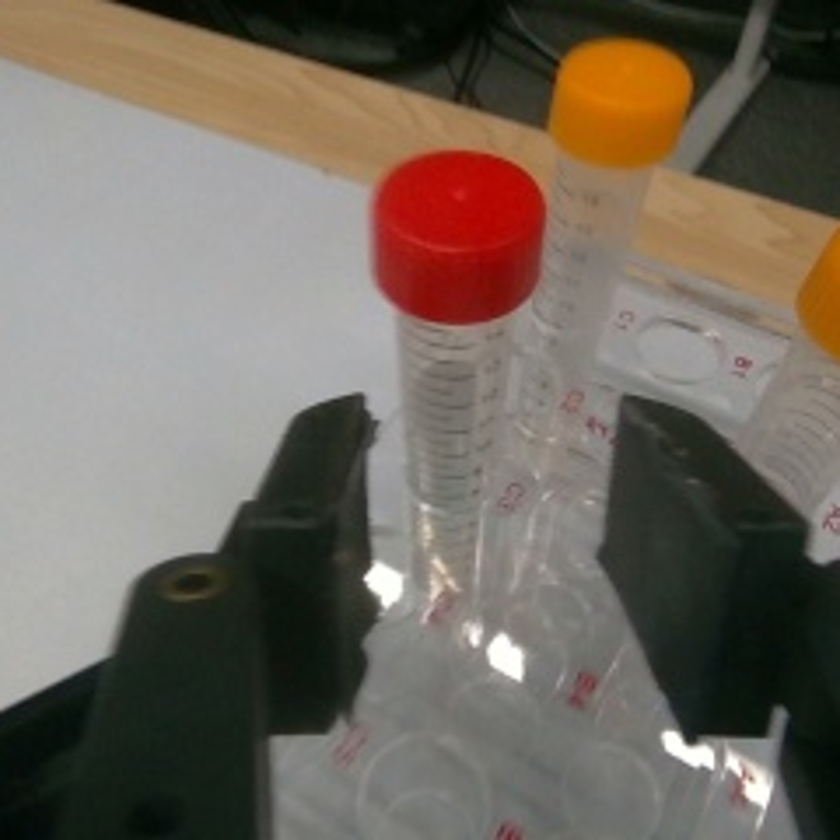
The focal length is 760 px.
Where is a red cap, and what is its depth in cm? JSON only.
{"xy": [460, 204], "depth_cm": 8.8}
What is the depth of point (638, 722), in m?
0.171
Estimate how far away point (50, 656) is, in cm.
18.7
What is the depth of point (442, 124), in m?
0.358
